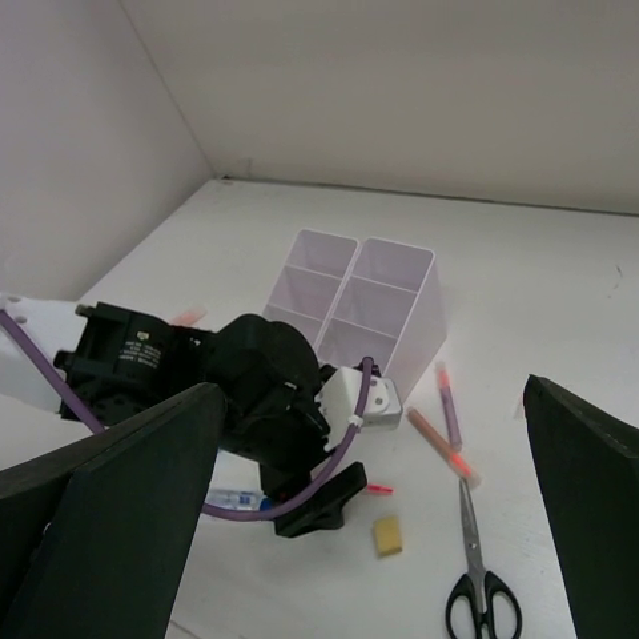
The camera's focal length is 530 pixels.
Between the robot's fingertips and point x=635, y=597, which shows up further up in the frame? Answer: The robot's fingertips.
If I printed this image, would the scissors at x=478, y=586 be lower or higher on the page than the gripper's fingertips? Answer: Lower.
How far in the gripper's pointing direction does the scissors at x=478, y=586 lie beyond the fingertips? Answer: 1.4 inches.
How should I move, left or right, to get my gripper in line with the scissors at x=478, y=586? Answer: Right.
